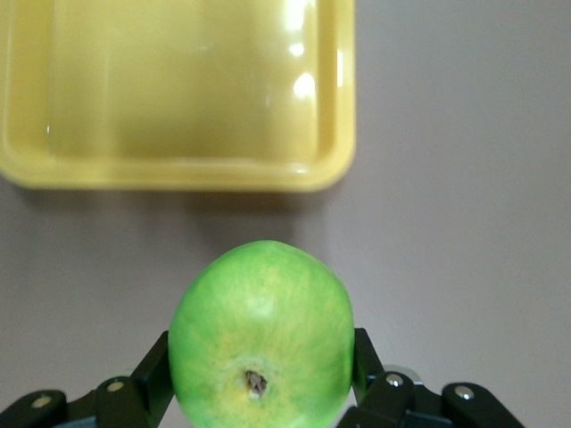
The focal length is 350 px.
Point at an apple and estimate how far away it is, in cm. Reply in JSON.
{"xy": [262, 333], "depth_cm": 11.2}
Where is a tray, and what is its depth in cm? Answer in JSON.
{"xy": [128, 94], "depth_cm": 27.2}
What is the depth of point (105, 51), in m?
0.275
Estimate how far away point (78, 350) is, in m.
0.260
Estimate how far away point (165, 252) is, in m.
0.267
